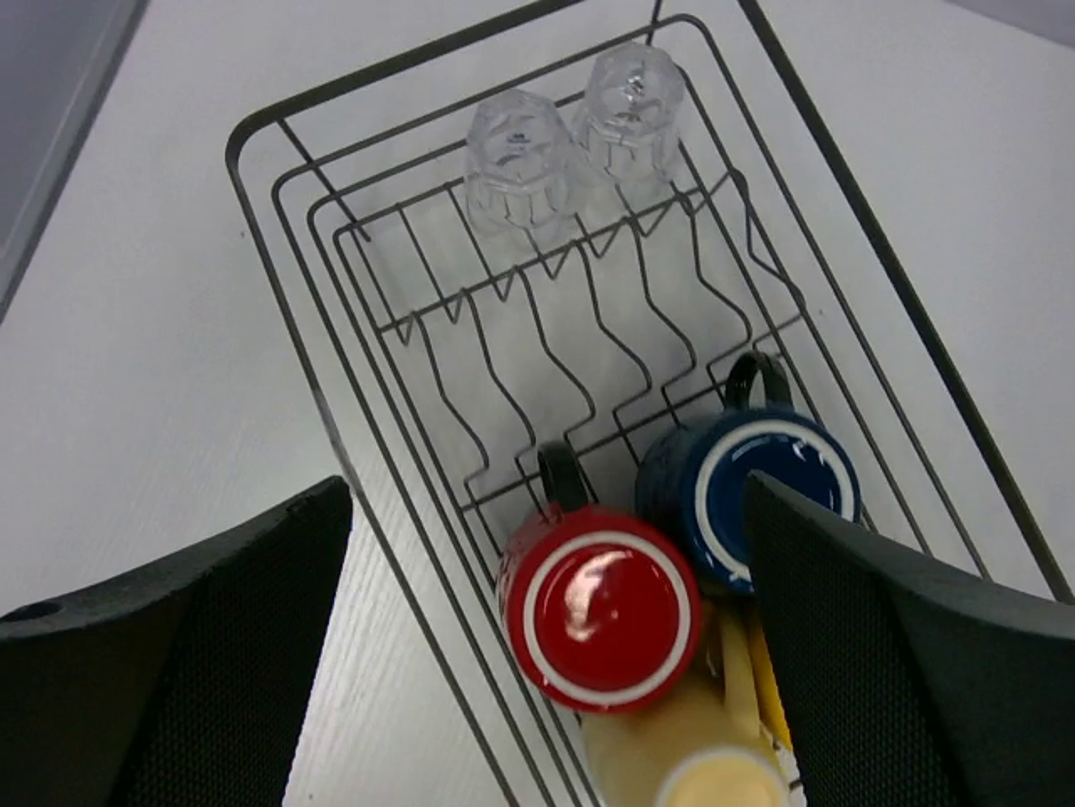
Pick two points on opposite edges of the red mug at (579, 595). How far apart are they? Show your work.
Real span ≈ 7.7 cm
Opposite edges: (518, 661), (646, 523)
Span in pixels = √((646 - 518)² + (661 - 523)²) = 188 px
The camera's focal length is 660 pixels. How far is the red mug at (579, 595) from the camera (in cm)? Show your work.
Depth = focal length × real span / span in pixels = 660 × 7.7 / 188 = 27.0 cm
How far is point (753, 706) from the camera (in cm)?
27.3
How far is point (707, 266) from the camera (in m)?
0.40
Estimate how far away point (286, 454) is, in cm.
37.4
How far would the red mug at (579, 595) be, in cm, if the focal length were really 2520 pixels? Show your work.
Depth = focal length × real span / span in pixels = 2520 × 7.7 / 188 = 103.2 cm
